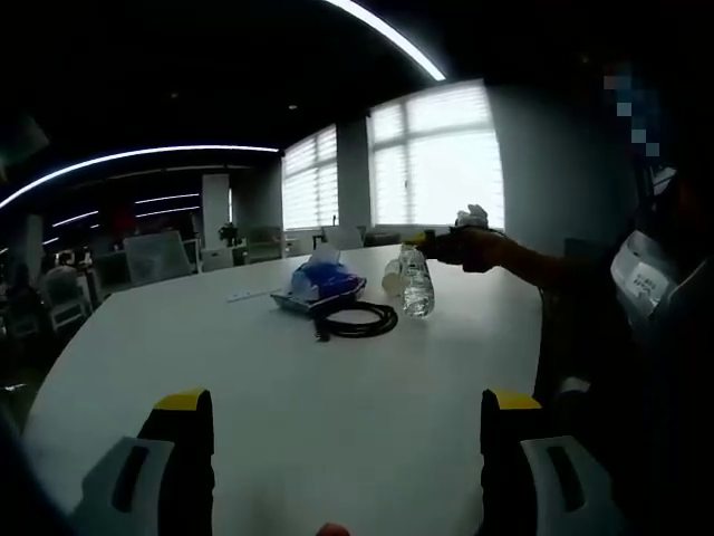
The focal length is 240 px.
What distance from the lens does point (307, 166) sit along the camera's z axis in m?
4.150

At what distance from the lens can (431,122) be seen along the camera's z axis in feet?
7.341

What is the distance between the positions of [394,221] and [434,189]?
28.79 inches

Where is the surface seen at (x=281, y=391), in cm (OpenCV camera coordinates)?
(-7.1, 10.7, 20.4)

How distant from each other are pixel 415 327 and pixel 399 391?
15.4 centimetres

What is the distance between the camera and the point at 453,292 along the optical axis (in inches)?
20.23

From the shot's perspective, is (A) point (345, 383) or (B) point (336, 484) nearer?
(B) point (336, 484)

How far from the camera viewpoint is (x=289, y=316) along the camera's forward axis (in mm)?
404

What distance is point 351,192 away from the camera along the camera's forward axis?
11.201 feet

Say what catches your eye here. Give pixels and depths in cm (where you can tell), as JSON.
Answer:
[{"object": "coiled black cable", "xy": [359, 321]}, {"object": "blue tissue pack", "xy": [318, 283], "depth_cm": 44.4}, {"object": "clear water bottle", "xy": [416, 281]}, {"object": "pale cup", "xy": [392, 279], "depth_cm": 48.8}, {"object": "white table", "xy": [279, 380], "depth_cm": 22.3}]

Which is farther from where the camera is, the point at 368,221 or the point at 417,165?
the point at 368,221

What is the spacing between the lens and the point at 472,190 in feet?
6.857

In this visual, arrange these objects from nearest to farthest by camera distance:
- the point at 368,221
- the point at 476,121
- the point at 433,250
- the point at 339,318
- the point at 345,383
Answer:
the point at 345,383, the point at 339,318, the point at 433,250, the point at 476,121, the point at 368,221

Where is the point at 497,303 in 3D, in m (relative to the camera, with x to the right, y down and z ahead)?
(0.292, 0.045, 0.419)

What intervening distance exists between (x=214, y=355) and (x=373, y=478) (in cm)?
24.7

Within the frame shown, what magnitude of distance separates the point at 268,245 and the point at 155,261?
176.6cm

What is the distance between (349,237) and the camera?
2380 millimetres

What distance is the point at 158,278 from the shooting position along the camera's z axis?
1040 millimetres
